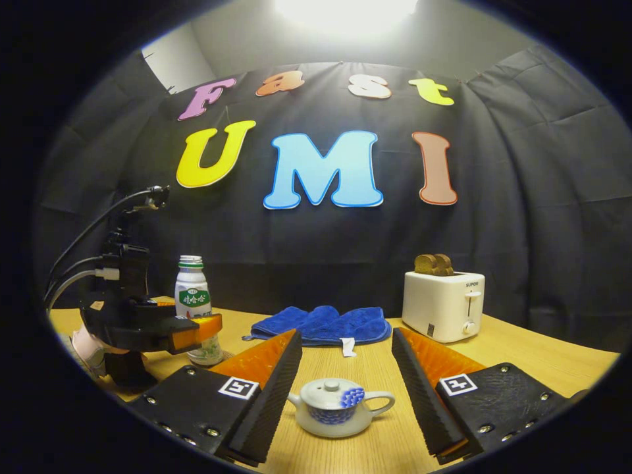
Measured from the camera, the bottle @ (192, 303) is 24 centimetres away.
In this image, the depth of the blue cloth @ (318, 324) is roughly 42 centimetres.
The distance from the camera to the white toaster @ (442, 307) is 33 centimetres.
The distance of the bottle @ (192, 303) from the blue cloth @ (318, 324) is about 27 centimetres.
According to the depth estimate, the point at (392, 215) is 62 centimetres from the camera.
